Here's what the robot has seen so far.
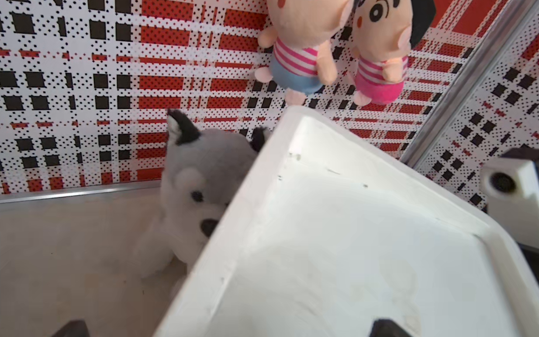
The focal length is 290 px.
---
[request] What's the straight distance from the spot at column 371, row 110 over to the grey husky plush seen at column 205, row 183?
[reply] 504 millimeters
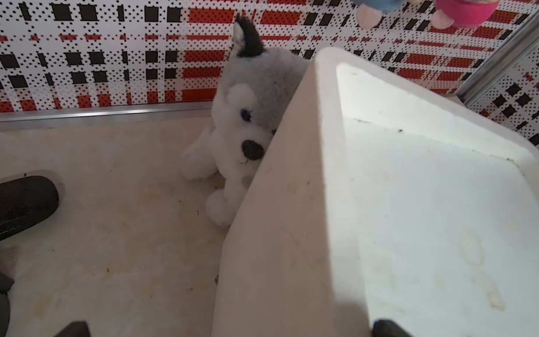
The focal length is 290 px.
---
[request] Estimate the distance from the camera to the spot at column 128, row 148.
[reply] 406 millimeters
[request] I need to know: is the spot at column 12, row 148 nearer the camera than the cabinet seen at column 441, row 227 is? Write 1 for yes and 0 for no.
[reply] 0
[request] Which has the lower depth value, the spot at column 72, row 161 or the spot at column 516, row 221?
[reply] the spot at column 516, row 221
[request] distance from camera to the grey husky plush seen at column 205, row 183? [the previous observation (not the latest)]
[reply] 272 millimeters
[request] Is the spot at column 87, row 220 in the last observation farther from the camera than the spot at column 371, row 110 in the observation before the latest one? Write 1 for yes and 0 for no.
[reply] 0
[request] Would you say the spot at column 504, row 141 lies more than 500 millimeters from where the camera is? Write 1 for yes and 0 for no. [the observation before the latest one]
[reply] 1
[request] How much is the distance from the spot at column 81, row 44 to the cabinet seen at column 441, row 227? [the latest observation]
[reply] 441 millimeters
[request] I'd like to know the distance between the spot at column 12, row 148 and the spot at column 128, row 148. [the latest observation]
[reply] 147 millimeters
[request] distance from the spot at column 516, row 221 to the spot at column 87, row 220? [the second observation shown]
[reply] 398 millimeters
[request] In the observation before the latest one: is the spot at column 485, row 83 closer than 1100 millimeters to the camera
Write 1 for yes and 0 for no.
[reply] 1
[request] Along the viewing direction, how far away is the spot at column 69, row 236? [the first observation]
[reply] 374 millimeters
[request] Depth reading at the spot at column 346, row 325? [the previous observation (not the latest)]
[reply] 138 millimeters
